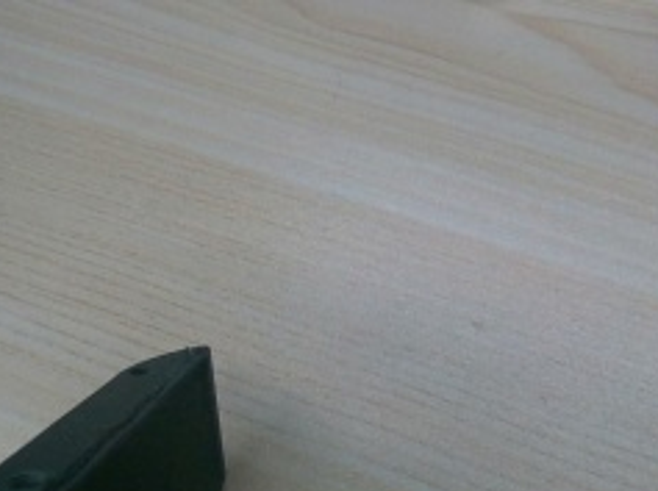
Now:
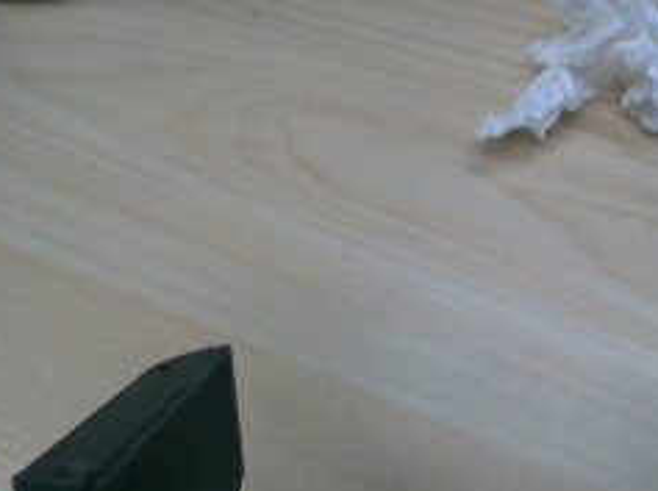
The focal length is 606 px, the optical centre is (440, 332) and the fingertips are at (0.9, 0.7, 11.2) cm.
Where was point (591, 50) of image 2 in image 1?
out of view
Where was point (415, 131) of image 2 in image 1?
out of view
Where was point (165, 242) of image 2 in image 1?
[142, 78]
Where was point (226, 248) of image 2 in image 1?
[209, 81]
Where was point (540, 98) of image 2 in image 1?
out of view
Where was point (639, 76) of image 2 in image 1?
out of view
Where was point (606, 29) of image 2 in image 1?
out of view
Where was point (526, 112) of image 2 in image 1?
out of view
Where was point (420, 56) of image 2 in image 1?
out of view
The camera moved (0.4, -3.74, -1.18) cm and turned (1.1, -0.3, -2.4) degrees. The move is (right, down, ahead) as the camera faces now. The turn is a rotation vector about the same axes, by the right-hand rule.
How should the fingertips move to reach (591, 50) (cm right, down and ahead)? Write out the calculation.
Same point in image 1: out of view, so can't triangulate
Depth ≈ 17.0 cm
Right of the camera = (x - centre x) * depth / focal length = (591 - 440) * 17.0 / 606 = 4.2 cm
Down from the camera = (y - centre y) * depth / focal length = (50 - 332) * 17.0 / 606 = -7.9 cm
From the fingertips = (right, down, depth) - fingertips = (4.2, -7.9, 17.0) - (0.9, 0.7, 11.2) = (3.3, -8.6, 5.8) cm
Would the fingertips close on that exact spot? no
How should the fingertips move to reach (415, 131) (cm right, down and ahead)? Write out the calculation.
Same point in image 1: out of view, so can't triangulate
Depth ≈ 17.6 cm
Right of the camera = (x - centre x) * depth / focal length = (415 - 440) * 17.6 / 606 = -0.7 cm
Down from the camera = (y - centre y) * depth / focal length = (131 - 332) * 17.6 / 606 = -5.8 cm
From the fingertips = (right, down, depth) - fingertips = (-0.7, -5.8, 17.6) - (0.9, 0.7, 11.2) = (-1.6, -6.5, 6.4) cm
Would the fingertips close on that exact spot? no
